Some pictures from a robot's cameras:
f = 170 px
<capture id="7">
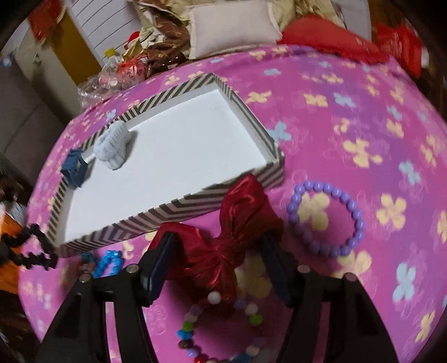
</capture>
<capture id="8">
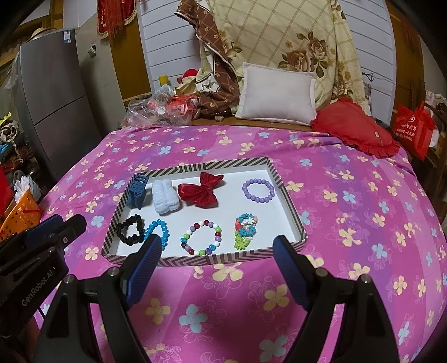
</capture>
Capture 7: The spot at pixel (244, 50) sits 0.50 m from the camera.
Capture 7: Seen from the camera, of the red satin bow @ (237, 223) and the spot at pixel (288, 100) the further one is the spot at pixel (288, 100).
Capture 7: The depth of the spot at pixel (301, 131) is 0.17 m.
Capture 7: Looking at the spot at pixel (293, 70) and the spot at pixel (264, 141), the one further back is the spot at pixel (293, 70).
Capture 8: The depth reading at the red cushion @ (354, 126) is 0.46 m.
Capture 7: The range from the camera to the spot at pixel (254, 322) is 0.09 m.
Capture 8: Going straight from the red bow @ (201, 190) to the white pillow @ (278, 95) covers 0.68 m.
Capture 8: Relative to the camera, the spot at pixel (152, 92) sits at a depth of 1.08 m.
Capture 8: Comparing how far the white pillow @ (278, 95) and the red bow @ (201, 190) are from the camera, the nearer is the red bow.
